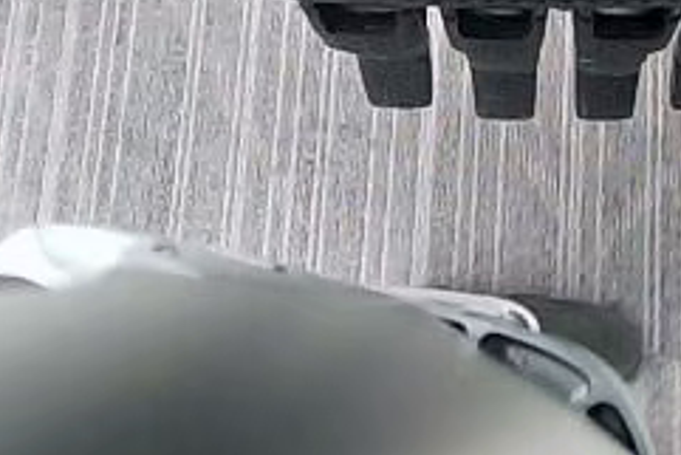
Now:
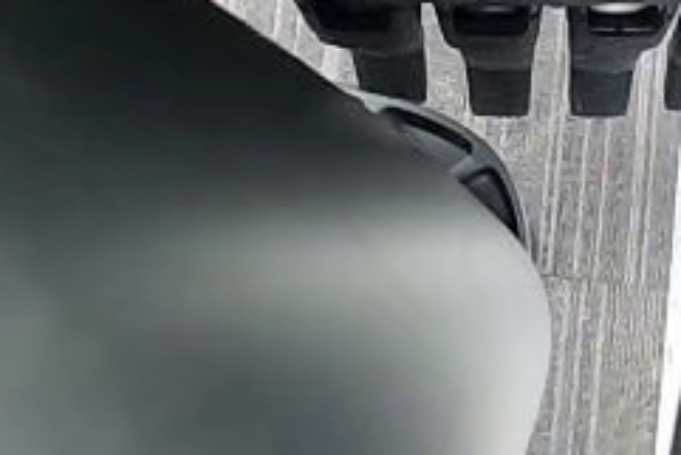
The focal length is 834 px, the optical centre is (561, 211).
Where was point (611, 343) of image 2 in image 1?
out of view
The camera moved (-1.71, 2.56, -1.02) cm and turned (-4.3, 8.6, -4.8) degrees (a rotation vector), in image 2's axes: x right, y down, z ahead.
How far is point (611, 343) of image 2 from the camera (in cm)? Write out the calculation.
Same point in image 1: out of view, so can't triangulate
Depth ≈ 61.1 cm
